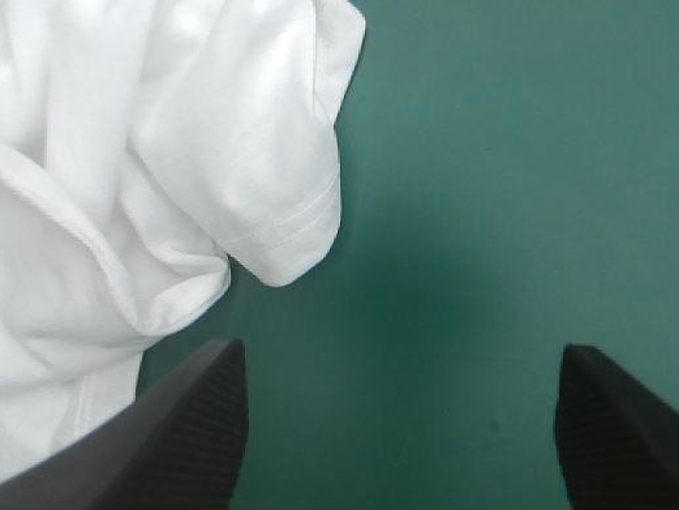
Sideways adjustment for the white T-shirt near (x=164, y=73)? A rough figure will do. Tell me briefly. Looks like 86 millimeters to the left.
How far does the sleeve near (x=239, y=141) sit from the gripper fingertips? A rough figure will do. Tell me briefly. Estimated at 141 millimeters.
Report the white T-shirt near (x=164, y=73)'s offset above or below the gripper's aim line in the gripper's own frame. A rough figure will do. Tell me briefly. You'd move 39 millimeters up.
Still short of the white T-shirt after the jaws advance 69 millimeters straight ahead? Yes
